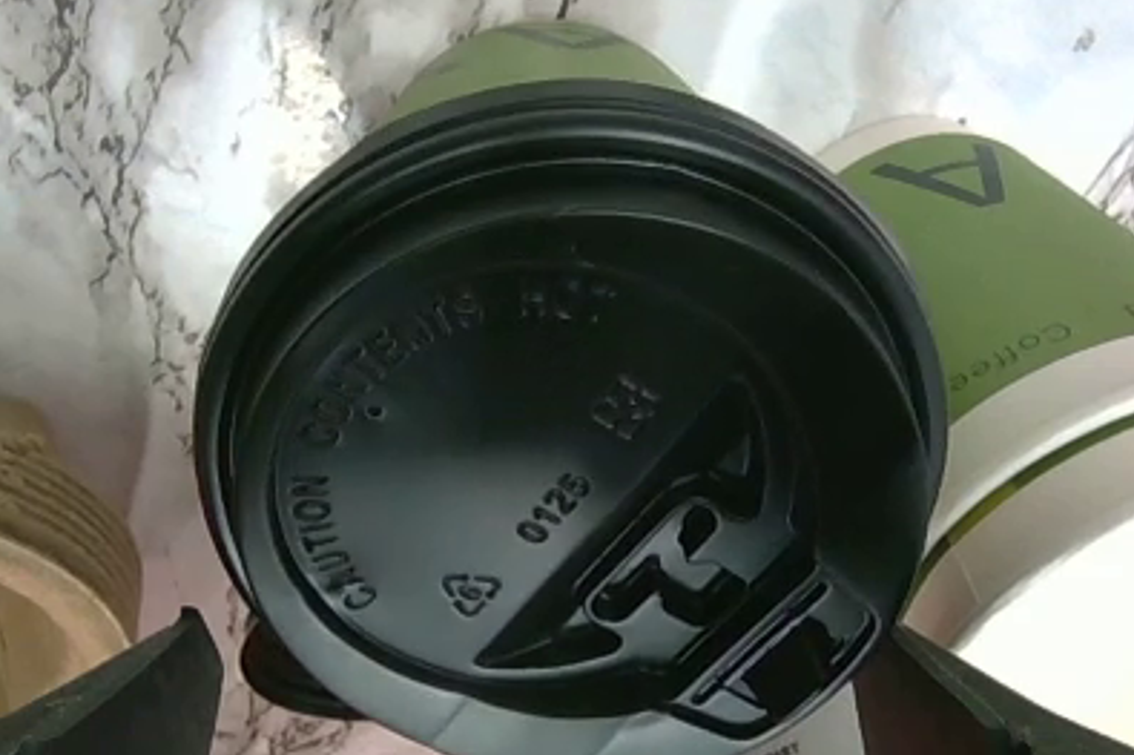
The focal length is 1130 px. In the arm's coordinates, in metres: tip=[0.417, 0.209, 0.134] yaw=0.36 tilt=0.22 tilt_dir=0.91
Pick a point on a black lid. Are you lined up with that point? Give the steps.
Black lid: pixel (575, 423)
Going straight down, the gripper lands at: (533, 643)
Gap right in the image ≈ 0.005 m
Gap up in the image ≈ 0.042 m
Image right, in the arm's axes = (cos(yaw), sin(yaw)) = (cos(0.36), sin(0.36)) = (0.936, 0.352)
Image up, in the arm's axes = (-sin(yaw), cos(yaw)) = (-0.352, 0.936)
Move = gap right × image right + gap up × image up = 0.005 × (0.936, 0.352) + 0.042 × (-0.352, 0.936) = (-0.010, 0.041) m
New position = tip + move = (0.417, 0.209) + (-0.010, 0.041) = (0.407, 0.250) m
Length of the move = √((-0.010)² + 0.041²) = 0.042 m
Lined up (within 0.02 m)? 0.042 ≥ 0.02, so no
